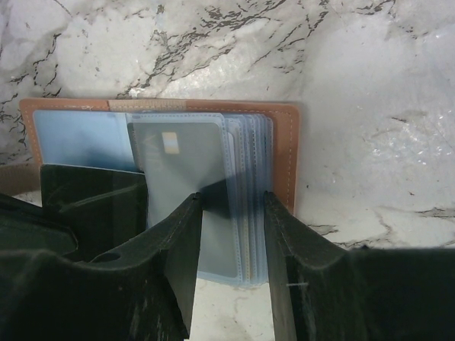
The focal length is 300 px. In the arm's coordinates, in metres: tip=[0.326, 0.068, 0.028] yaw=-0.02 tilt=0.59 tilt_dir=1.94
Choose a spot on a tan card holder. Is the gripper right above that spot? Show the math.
Tan card holder: at (285, 114)
Where the gripper would land: (234, 199)
Gap right in the picture ≈ 0.022 m
Gap up in the picture ≈ 0.040 m
Picture right, in the arm's axes = (cos(yaw), sin(yaw)) = (cos(-0.02), sin(-0.02)) = (1.000, -0.020)
Picture up, in the arm's axes = (-sin(yaw), cos(yaw)) = (0.020, 1.000)
Move = gap right * picture right + gap up * picture up = 0.022 * (1.000, -0.020) + 0.040 * (0.020, 1.000) = (0.023, 0.040) m
New position = tip + move = (0.326, 0.068) + (0.023, 0.040) = (0.349, 0.108) m
Length of the move = sqrt(0.023^2 + 0.040^2) = 0.046 m
Lined up (within 0.02 m)? 0.046 >= 0.02, so no
